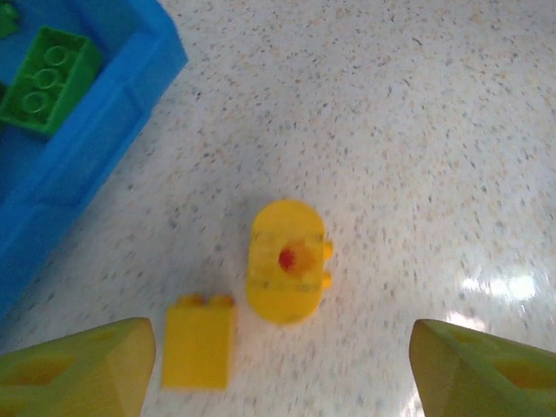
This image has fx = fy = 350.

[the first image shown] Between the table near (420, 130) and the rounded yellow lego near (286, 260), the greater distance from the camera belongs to the table.
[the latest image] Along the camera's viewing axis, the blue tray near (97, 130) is 17cm out.
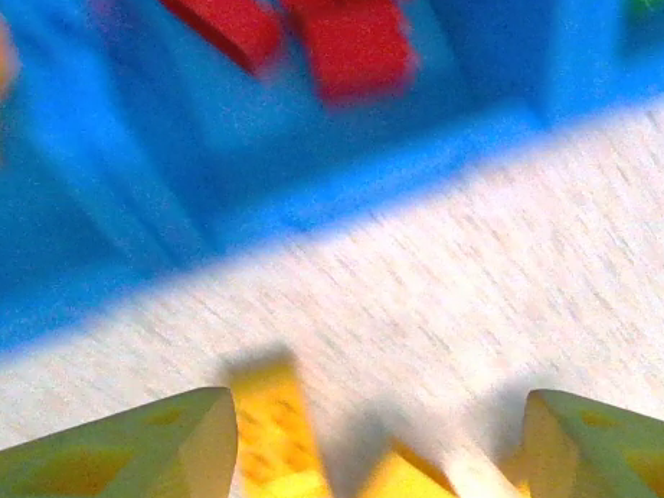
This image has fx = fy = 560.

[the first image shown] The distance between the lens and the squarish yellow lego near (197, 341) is 17cm.
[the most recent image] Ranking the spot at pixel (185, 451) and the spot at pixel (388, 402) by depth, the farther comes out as the spot at pixel (388, 402).
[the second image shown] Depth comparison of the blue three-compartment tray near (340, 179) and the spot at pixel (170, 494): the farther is the blue three-compartment tray near (340, 179).
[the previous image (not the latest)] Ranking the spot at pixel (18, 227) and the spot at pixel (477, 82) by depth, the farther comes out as the spot at pixel (477, 82).
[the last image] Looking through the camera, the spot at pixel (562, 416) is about 8cm away.
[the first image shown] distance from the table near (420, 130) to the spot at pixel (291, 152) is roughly 8cm
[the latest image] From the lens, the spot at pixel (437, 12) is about 26cm away.
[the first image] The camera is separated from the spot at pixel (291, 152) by 22cm.
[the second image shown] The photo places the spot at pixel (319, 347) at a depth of 25cm.
